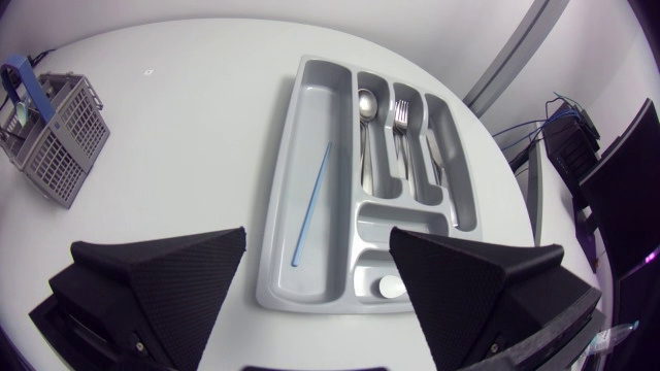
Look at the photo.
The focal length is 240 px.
far object the blue straw at <311, 206> vs the organizer at <276, 186>:
the blue straw
farther from lens, the spot at pixel <444, 137> or the spot at pixel <466, 172>:
the spot at pixel <444, 137>
which farther the spoon at <366, 104> or the spot at pixel <257, 156>:
the spoon at <366, 104>
